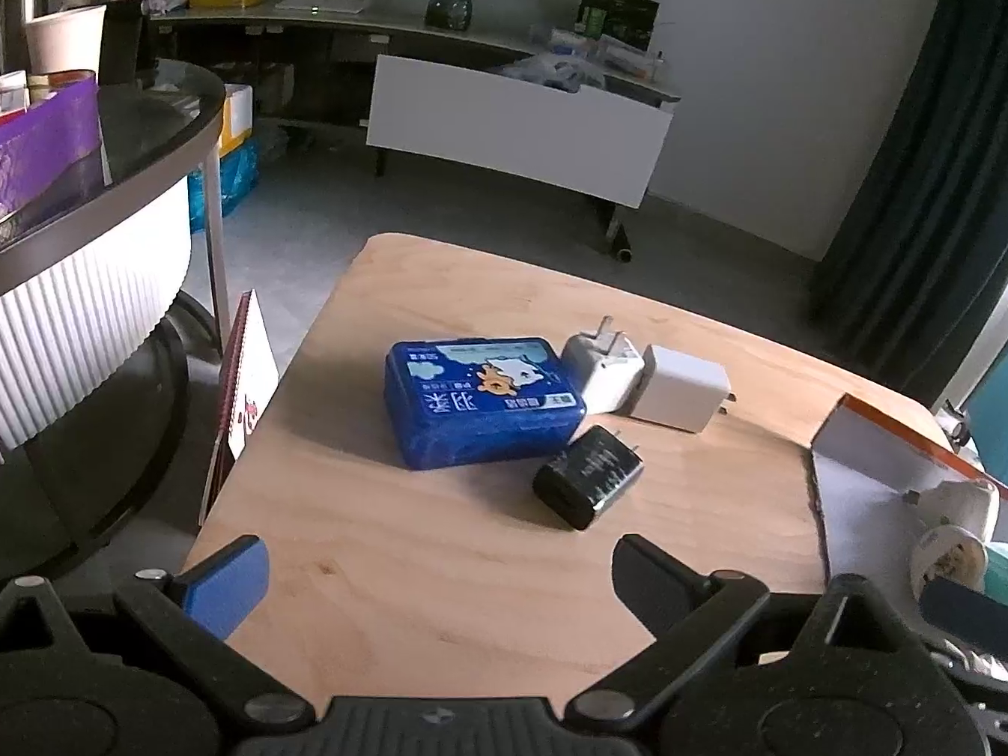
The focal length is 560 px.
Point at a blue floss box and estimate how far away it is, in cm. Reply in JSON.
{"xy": [467, 400], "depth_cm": 24.7}
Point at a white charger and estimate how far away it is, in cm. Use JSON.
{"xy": [600, 363], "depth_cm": 27.1}
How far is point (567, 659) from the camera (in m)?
0.202
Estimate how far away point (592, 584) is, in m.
0.227
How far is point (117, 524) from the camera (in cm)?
55.7
